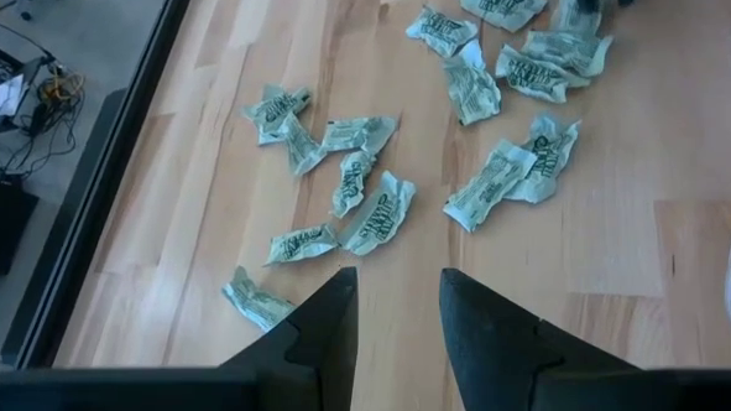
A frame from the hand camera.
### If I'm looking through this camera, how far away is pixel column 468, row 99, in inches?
10.4

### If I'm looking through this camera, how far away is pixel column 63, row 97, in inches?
95.6

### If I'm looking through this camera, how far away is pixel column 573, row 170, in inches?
8.7

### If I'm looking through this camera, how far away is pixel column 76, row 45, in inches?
105.0

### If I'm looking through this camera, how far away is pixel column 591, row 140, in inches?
8.8

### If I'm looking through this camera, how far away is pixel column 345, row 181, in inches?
10.9

